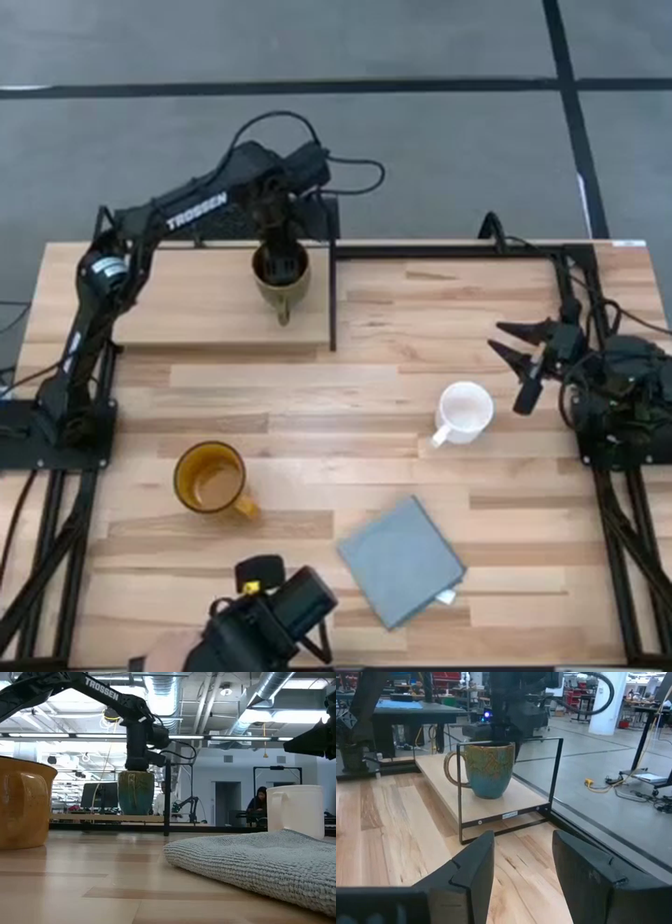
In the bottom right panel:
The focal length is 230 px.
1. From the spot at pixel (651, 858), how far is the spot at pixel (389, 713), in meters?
2.026 m
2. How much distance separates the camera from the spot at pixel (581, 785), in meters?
3.084 m
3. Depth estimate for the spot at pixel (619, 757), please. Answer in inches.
174.9 in
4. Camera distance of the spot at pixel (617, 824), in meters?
2.232 m
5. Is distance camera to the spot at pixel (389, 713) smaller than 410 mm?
No
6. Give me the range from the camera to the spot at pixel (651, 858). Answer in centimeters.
178.1 cm
